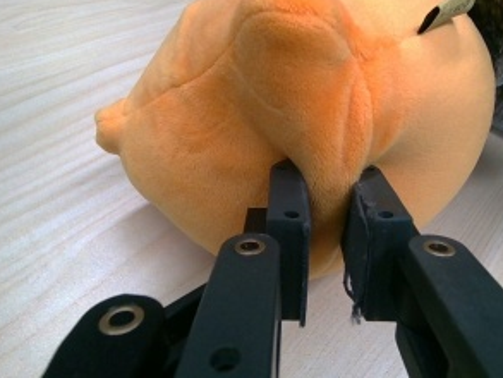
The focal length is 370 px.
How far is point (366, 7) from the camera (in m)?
0.094
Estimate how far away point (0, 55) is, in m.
0.212
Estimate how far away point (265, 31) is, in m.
0.083
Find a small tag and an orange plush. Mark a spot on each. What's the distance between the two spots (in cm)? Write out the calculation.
Small tag: pixel (455, 6), depth: about 9.8 cm
Orange plush: pixel (296, 74), depth: about 8.6 cm
Gap across the image: about 4.8 cm
Depth gap = 9.8 - 8.6 = 1.2 cm
Distance = sqrt(gap across the image^2 + depth gap^2) = sqrt(4.8^2 + 1.2^2) = 4.9 cm
